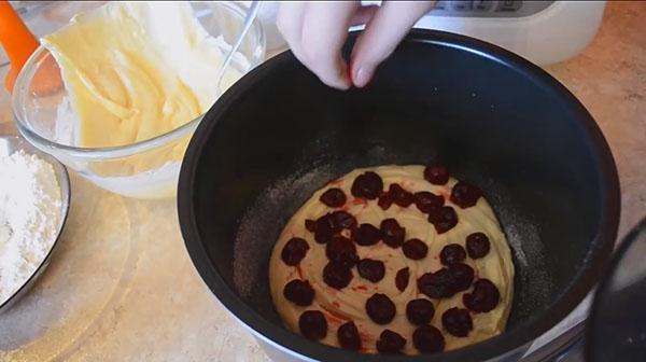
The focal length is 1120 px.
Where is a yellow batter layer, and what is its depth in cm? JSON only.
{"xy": [394, 262], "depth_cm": 73.5}
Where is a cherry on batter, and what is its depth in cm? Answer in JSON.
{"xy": [482, 296], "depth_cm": 69.5}
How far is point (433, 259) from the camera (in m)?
0.734
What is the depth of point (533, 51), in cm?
81.5
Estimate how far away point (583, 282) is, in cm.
58.6
